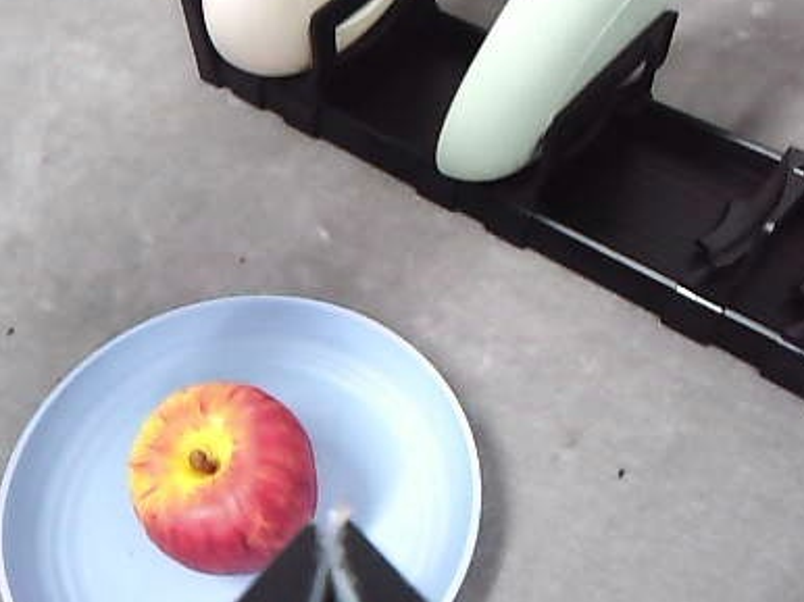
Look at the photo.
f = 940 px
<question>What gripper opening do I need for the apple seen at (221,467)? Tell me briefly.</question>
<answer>About 2.8 inches.</answer>
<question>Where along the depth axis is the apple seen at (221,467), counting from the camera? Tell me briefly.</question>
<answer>Depth: 13.7 inches.</answer>
